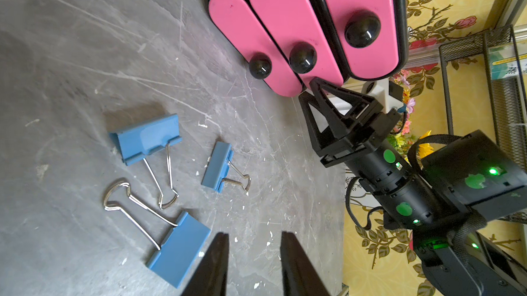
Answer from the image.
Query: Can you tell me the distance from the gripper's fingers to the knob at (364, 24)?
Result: around 19.4 cm
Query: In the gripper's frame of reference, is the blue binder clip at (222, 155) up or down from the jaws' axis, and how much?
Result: down 3.9 cm
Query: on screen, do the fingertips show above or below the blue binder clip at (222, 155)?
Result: below
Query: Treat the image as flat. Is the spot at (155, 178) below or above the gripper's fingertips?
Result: above
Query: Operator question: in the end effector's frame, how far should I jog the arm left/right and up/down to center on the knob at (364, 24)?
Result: right 10.2 cm, up 8.8 cm
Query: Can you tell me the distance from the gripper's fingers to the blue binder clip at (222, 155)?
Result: around 14.0 cm
